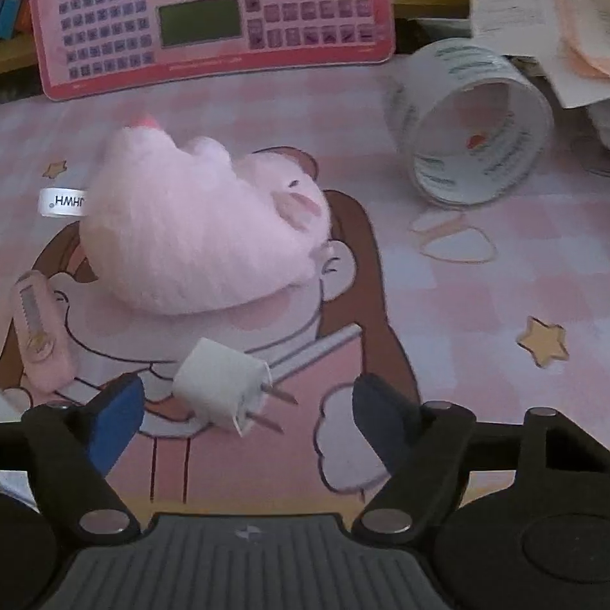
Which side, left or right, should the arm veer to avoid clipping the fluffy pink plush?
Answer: right
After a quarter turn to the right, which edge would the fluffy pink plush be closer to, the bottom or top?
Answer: top
